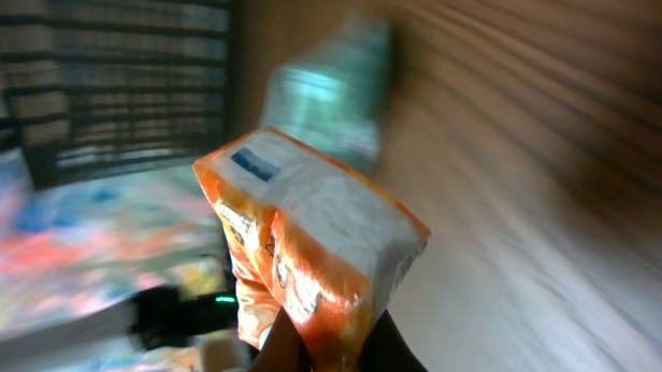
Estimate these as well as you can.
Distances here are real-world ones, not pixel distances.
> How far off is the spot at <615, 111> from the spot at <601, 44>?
Approximately 0.021 metres.
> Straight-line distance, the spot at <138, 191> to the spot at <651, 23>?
Approximately 1.179 metres.
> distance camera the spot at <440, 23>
Approximately 0.165 metres.
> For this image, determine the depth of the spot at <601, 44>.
Approximately 0.108 metres.
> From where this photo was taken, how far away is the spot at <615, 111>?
Approximately 0.106 metres.
